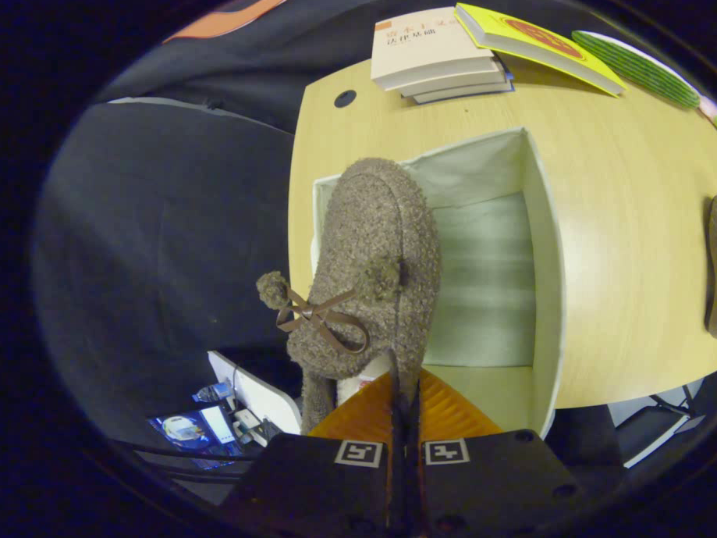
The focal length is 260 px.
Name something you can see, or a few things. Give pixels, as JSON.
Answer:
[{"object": "shoe", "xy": [371, 274]}, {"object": "open storage box", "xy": [547, 297]}, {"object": "table", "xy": [621, 219]}]

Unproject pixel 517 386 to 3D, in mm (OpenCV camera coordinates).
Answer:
(175, 156, 221)

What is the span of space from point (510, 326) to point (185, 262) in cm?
89.3

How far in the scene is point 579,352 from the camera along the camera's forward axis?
0.221 metres

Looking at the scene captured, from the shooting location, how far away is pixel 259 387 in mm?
655

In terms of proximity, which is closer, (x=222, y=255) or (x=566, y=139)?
(x=566, y=139)

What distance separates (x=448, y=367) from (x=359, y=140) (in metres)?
0.452

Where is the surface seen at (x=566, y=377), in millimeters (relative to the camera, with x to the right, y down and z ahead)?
(270, 169, 228)

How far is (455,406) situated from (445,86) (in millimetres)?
422

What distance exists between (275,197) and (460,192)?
0.812m

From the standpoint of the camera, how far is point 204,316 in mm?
796

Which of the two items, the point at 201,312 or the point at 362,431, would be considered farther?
the point at 201,312

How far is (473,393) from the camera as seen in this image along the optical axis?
23.8 centimetres

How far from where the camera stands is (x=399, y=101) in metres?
0.368

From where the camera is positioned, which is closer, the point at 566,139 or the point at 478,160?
the point at 478,160

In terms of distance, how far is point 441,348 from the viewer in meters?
0.321

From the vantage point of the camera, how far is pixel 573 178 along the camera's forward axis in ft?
0.730

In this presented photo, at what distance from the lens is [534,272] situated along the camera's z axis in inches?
10.02
